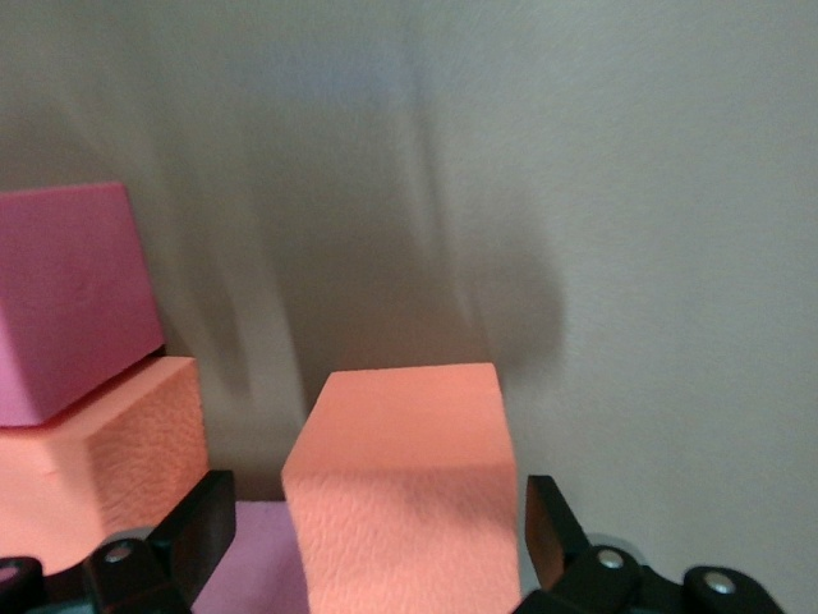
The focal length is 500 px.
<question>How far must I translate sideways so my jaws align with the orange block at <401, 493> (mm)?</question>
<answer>Right: 8 mm.</answer>
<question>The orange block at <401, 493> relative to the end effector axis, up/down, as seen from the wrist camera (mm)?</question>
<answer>Up: 23 mm.</answer>
